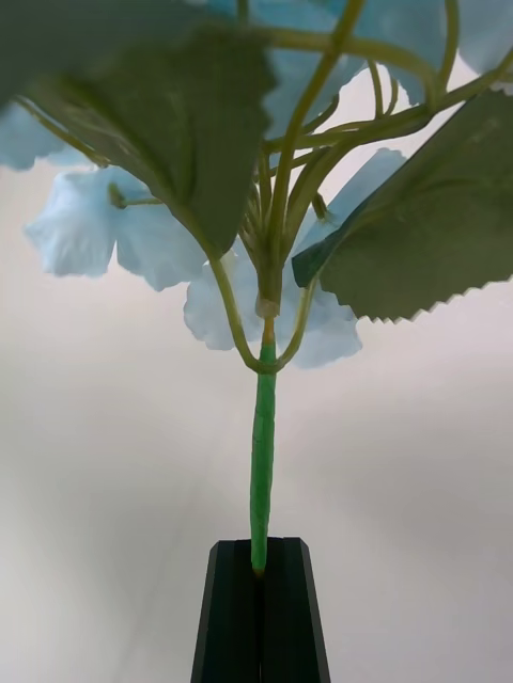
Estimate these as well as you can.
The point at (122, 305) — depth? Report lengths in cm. 38.2
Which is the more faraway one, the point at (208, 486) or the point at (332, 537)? point at (208, 486)
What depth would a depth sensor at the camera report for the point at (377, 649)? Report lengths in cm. 22.8
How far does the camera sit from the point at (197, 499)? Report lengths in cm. 30.5
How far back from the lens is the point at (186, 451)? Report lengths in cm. 31.7
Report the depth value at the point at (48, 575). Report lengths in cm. 37.3
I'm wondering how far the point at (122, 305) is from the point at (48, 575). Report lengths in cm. 25.2
